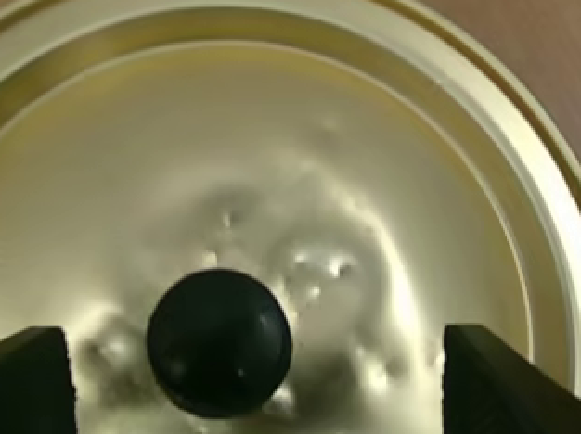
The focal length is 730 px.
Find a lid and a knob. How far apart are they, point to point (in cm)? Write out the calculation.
Lid: pixel (266, 119), depth ≈ 16.2 cm
Knob: pixel (219, 338), depth ≈ 12.4 cm
Difference in the image plane ≈ 4.1 cm
Depth difference = 16.2 - 12.4 = 3.8 cm
Distance = √(difference in the image plane² + depth difference²) = √(4.1² + 3.8²) = 5.6 cm
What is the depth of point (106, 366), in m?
0.143
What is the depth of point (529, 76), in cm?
25.0
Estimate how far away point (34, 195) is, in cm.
15.4
